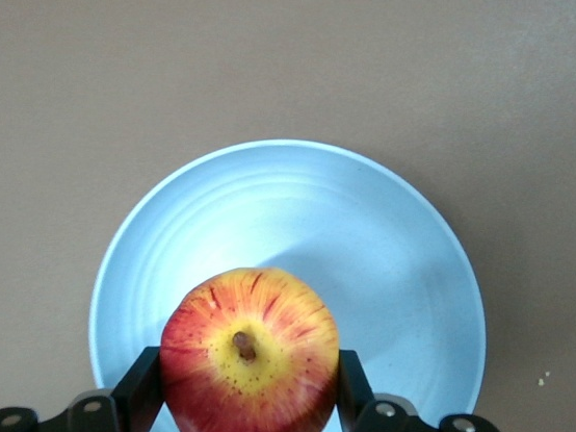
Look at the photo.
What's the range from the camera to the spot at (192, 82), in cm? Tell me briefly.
The distance from the camera to the spot at (192, 82) is 23.1 cm.
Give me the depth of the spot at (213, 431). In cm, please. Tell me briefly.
In this image, the depth of the spot at (213, 431) is roughly 12.8 cm.
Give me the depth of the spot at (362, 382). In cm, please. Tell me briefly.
Relative to the camera, the spot at (362, 382) sits at a depth of 12.9 cm.
